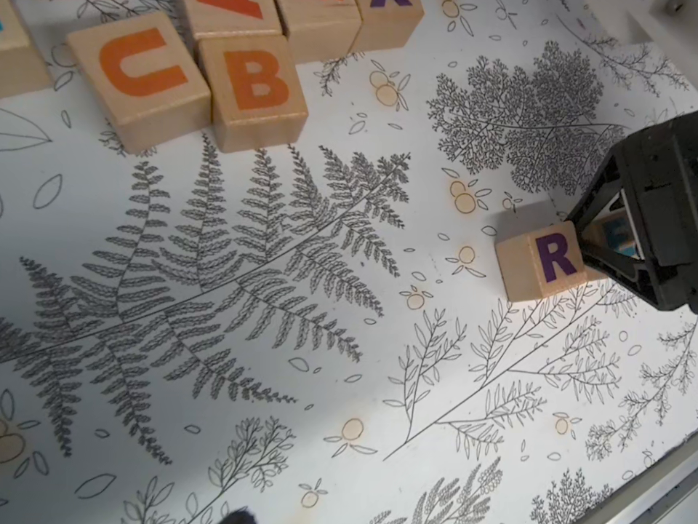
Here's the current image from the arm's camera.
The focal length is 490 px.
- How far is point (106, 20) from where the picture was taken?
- 21.2 cm
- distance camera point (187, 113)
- 19.4 cm
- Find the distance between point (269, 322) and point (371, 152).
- 8.2 cm
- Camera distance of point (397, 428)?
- 21.7 cm
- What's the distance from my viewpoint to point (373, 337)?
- 22.0 cm
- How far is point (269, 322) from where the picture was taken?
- 21.1 cm
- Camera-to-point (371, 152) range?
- 23.1 cm
